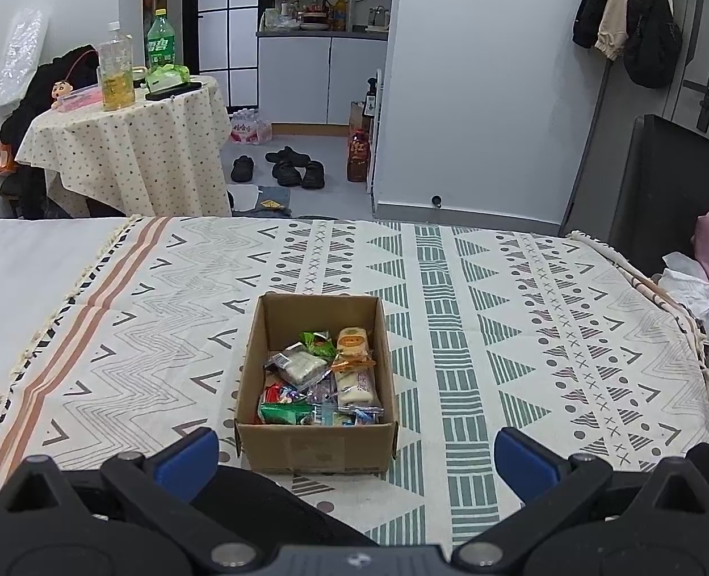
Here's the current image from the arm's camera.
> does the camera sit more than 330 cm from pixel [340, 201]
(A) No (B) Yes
A
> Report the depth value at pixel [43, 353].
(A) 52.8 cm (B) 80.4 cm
A
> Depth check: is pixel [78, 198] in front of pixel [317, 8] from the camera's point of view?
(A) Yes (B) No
A
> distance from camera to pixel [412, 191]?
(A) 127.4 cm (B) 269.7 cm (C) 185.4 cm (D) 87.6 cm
C
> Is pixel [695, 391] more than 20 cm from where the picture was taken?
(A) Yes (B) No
A
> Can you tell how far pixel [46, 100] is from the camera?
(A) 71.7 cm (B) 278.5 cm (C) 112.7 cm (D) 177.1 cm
C
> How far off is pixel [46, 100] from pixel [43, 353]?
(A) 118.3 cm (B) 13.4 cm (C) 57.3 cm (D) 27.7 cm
A
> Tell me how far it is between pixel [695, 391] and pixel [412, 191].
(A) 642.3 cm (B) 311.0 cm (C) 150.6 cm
C
